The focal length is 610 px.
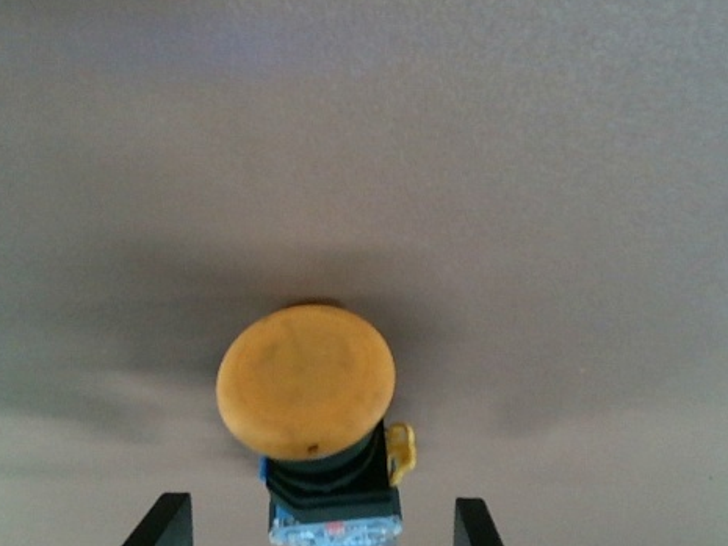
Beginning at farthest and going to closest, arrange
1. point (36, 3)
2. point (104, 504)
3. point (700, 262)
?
point (104, 504)
point (700, 262)
point (36, 3)

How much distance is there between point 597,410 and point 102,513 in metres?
0.17

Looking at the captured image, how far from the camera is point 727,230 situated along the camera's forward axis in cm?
13.4

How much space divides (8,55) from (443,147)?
7.5 centimetres

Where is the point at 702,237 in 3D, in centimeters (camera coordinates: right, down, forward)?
(7.5, -0.8, 13.5)

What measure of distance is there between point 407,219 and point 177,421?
3.63 inches

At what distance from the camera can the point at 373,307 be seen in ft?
0.47

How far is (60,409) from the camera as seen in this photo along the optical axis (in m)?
0.16

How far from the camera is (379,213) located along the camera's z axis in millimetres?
125

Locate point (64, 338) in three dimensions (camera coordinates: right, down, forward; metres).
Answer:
(-0.072, 0.016, 0.144)

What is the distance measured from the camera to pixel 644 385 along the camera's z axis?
6.76 inches

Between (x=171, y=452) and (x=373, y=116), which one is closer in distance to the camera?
(x=373, y=116)

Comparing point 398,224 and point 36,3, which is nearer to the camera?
point 36,3

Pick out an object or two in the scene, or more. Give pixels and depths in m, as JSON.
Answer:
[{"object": "button", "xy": [309, 402], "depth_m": 0.120}]

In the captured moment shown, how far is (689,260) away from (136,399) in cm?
14.3

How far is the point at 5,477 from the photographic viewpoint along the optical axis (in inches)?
7.26

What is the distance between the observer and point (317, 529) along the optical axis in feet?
0.50

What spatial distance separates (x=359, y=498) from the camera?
0.14m
